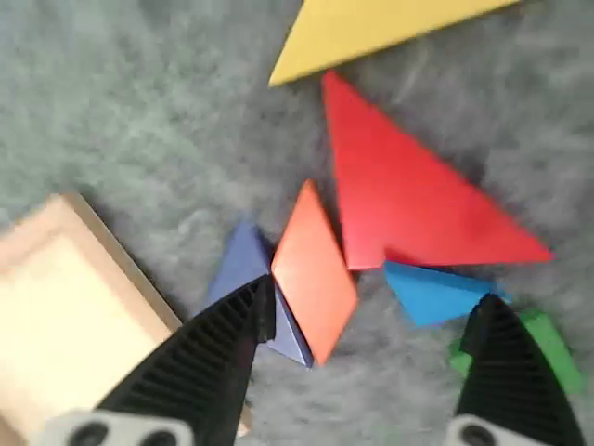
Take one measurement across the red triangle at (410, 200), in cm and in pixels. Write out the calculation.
Real span ≈ 4.9 cm
Edges: (355, 269), (442, 161)
Span in pixels = sqrt((442 - 355)^2 + (269 - 161)^2) = 139 px
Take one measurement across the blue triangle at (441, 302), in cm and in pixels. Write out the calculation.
Real span ≈ 1.9 cm
Edges: (437, 324), (447, 273)
Span in pixels = sqrt((447 - 437)^2 + (324 - 273)^2) = 52 px
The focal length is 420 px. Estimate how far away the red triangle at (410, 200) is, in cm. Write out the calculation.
Depth = focal length * real span / span in pixels = 420 * 4.9 / 139 = 14.8 cm
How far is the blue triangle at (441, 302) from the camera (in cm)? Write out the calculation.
Depth = focal length * real span / span in pixels = 420 * 1.9 / 52 = 15.3 cm
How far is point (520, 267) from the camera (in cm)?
15.1
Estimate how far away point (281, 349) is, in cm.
17.2
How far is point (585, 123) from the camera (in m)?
0.13
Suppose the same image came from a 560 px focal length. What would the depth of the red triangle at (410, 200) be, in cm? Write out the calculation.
Depth = focal length * real span / span in pixels = 560 * 4.9 / 139 = 19.7 cm
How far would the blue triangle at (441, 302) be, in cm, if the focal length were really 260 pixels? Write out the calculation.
Depth = focal length * real span / span in pixels = 260 * 1.9 / 52 = 9.5 cm
